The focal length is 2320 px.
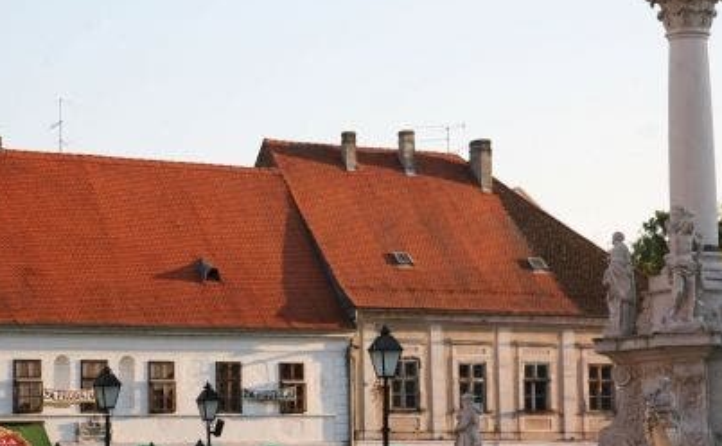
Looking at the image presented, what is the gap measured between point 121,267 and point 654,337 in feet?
96.3

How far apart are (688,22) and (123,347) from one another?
2736cm

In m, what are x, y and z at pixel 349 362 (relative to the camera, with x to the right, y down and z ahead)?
(-0.32, 3.86, 64.35)

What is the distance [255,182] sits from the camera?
69.0m

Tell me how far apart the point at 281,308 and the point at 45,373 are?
7.36 meters

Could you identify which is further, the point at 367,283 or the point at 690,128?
the point at 367,283

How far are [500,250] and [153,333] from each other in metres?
12.6

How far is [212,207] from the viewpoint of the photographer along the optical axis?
221 feet

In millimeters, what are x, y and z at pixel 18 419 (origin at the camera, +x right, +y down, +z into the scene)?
(-8762, 5037, 59582)

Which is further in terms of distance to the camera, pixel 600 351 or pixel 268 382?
pixel 268 382

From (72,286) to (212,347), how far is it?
413 cm

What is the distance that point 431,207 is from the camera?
70166 mm

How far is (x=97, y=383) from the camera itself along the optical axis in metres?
38.0

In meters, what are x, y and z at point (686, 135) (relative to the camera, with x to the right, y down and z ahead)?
(5.23, -1.40, 37.18)

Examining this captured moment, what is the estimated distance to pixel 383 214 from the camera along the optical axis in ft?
226

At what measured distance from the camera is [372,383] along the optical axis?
65.2m

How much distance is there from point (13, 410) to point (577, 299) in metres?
18.1

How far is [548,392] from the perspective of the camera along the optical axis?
67485 millimetres

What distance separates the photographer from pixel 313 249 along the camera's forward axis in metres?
67.0

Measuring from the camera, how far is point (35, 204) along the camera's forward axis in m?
64.4
